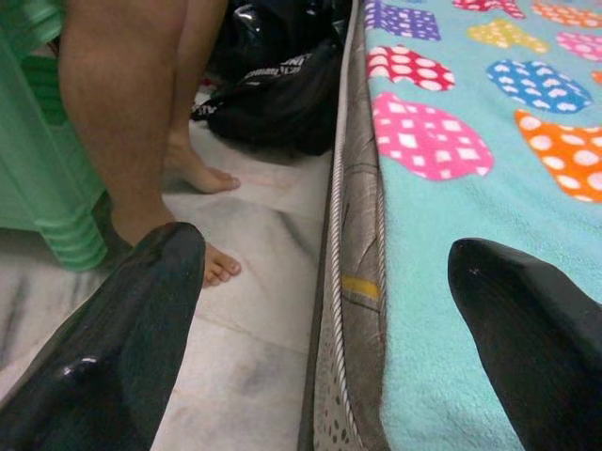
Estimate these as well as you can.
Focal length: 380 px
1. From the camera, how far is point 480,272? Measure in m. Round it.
About 0.09 metres
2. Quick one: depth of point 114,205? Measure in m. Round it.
About 0.59 metres
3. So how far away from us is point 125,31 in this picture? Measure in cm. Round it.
About 40 centimetres
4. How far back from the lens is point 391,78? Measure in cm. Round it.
About 45 centimetres
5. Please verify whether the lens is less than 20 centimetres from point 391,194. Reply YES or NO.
NO
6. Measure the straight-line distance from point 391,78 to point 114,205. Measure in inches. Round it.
About 17 inches
